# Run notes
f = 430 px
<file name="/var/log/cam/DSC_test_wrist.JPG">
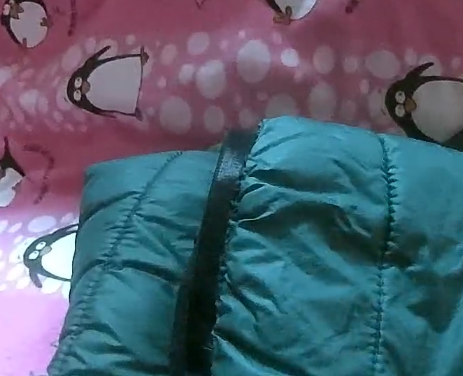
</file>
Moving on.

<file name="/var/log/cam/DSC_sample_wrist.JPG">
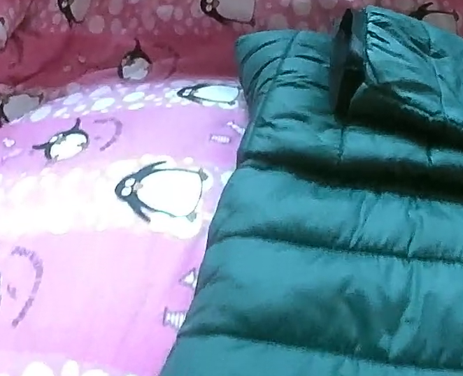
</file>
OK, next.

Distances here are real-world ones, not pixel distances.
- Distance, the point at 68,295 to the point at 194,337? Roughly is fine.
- 7 cm
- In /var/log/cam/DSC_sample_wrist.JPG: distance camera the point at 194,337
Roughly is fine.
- 15 cm
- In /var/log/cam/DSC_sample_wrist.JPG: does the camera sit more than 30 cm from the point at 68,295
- no
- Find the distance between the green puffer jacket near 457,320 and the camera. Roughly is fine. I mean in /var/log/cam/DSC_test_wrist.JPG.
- 10 cm
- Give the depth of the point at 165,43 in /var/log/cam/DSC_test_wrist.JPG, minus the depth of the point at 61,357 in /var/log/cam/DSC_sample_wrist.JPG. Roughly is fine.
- 9 cm
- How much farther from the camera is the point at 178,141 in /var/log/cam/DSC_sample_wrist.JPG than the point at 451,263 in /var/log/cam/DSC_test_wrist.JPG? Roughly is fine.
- 17 cm
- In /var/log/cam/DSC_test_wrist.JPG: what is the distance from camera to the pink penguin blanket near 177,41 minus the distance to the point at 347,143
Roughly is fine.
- 11 cm
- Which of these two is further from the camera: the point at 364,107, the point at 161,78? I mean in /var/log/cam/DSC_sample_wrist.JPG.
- the point at 161,78
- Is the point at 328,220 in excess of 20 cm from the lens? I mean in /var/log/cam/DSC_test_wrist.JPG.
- no
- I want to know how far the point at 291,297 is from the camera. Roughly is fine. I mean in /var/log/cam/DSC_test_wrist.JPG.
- 11 cm
